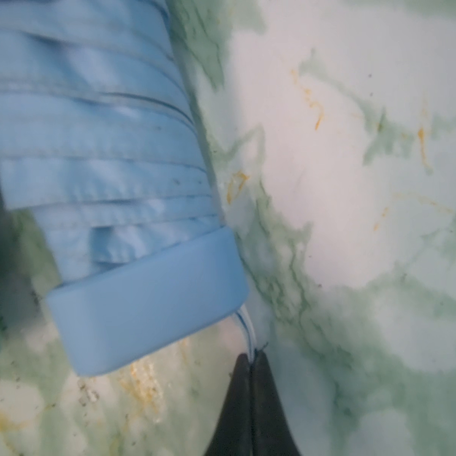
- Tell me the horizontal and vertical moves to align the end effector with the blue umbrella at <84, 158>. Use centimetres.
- 3.8 centimeters to the left / 7.4 centimeters up
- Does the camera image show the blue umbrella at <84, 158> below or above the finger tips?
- above
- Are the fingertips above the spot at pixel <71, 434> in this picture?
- yes
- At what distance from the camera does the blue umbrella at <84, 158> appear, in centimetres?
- 6.1 centimeters
